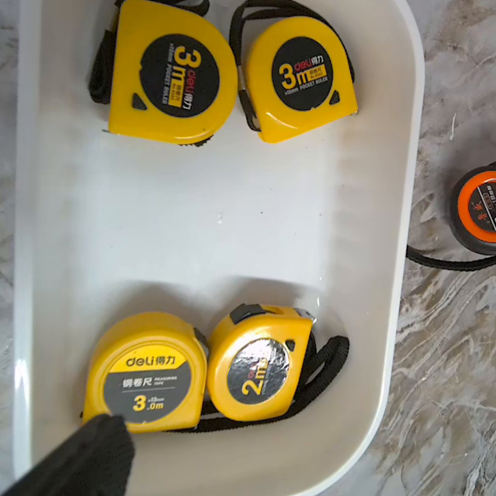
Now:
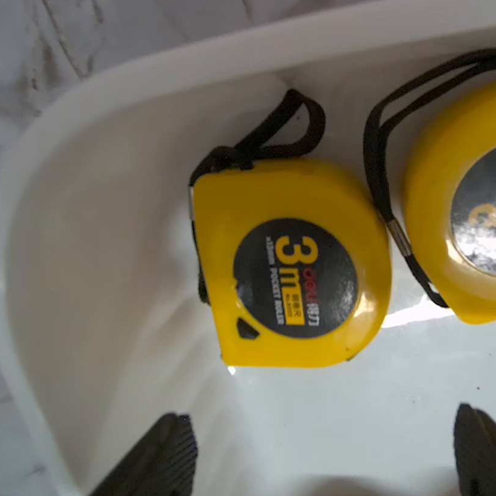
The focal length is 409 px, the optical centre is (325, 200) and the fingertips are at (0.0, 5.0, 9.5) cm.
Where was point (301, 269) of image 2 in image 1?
[187, 70]
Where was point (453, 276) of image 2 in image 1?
[266, 101]
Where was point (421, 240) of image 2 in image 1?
[254, 77]
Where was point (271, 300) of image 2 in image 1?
[161, 85]
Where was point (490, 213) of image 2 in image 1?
[289, 70]
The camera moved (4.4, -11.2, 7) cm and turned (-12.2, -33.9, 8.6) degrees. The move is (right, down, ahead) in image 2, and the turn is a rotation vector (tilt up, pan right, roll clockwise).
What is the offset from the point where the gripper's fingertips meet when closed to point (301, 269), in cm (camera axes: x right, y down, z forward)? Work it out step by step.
Match in image 1: (187, 70)
Lens distortion: small
Without the rotation = (187, 70) rotated by (12.2, 33.9, -8.6) degrees = (409, -25)
Parallax in y = -25 - 269 = -294 px
Pixels from centre = -25 - 200 = -225 px
Depth = (focal length * move down - pixels from centre * move ahead) / parallax = (409 * (-11.2) - (-225) * 7) / (-294) = (-4580.8 - (-1575)) / (-294) = -3005.8 / (-294) = 10.2 cm
Right of the camera = (x - centre x) * depth / focal length = (301 - 325) * 10.2 / 409 = -0.6 cm
Down from the camera = (y - centre y) * depth / focal length = (269 - 200) * 10.2 / 409 = 1.7 cm
Offset = (right, down, depth) - fingertips = (-0.6, 1.7, 10.2) - (0.0, 5.0, 9.5) = (-0.6, -3.3, 0.7) cm
Between the fingers? no
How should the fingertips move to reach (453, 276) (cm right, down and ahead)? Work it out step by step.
Match in image 1: (266, 101)
Lens distortion: small
Without the rotation = (266, 101) rotated by (12.2, 33.9, -8.6) degrees = (502, -22)
Parallax in y = -22 - 276 = -298 px
Pixels from centre = -22 - 200 = -222 px
Depth = (focal length * move down - pixels from centre * move ahead) / parallax = (409 * (-11.2) - (-222) * 7) / (-298) = (-4580.8 - (-1554)) / (-298) = -3026.8 / (-298) = 10.2 cm
Right of the camera = (x - centre x) * depth / focal length = (453 - 325) * 10.2 / 409 = 3.2 cm
Down from the camera = (y - centre y) * depth / focal length = (276 - 200) * 10.2 / 409 = 1.9 cm
Offset = (right, down, depth) - fingertips = (3.2, 1.9, 10.2) - (0.0, 5.0, 9.5) = (3.2, -3.1, 0.7) cm
Between the fingers? no
